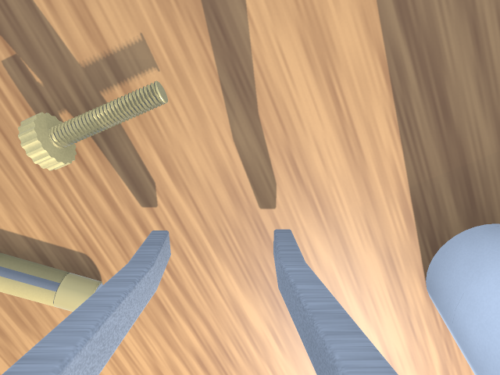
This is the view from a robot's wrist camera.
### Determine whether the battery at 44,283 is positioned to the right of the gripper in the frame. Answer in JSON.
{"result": false}

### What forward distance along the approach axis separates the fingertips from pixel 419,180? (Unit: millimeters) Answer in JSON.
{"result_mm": 11}

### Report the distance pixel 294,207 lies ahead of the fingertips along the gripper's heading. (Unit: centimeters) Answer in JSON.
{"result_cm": 1.2}

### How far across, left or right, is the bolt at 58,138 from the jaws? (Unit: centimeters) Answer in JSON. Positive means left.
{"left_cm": 5.4}

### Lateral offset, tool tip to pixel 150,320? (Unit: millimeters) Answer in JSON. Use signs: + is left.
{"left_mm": 35}

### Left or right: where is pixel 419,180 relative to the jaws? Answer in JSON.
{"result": "right"}

